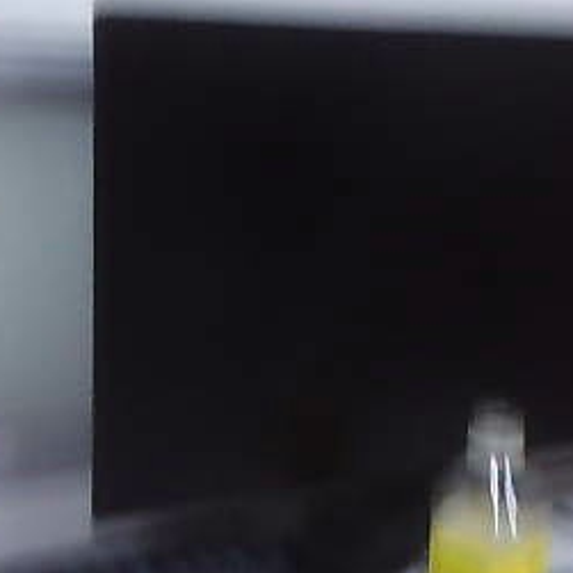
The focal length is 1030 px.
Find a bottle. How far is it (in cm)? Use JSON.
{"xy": [487, 533], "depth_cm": 55.6}
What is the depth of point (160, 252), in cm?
60.5
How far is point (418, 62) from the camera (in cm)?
65.6
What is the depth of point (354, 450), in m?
0.684
